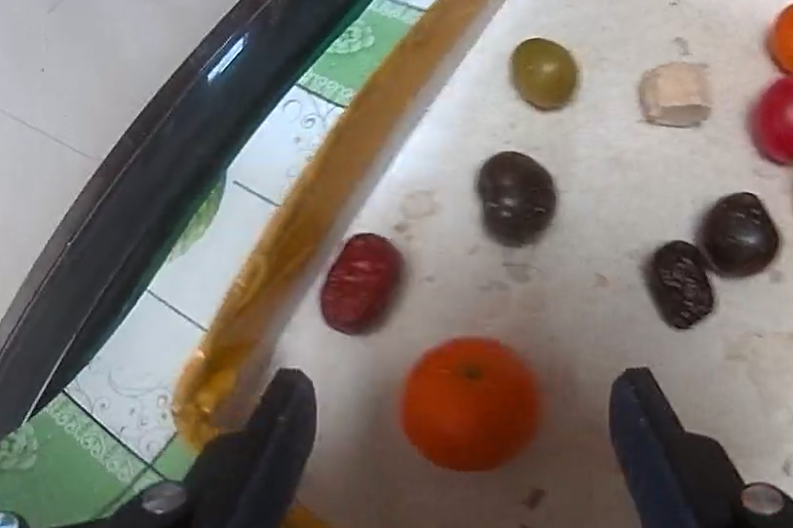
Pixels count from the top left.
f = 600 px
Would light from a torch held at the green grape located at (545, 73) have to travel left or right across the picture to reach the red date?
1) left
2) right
1) left
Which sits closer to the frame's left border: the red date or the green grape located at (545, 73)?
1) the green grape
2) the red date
2) the red date
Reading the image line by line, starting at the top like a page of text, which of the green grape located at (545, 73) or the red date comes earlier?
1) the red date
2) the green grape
2) the green grape
